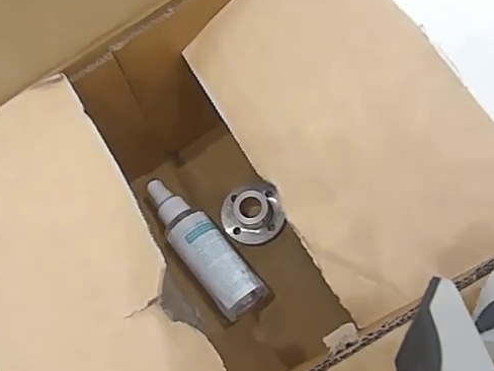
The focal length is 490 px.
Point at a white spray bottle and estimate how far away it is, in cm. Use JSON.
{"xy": [207, 250], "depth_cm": 37.1}
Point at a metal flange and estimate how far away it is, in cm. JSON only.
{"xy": [253, 209], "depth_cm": 39.9}
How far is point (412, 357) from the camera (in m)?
0.111
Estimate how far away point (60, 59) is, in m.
0.302
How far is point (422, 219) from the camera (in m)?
0.258
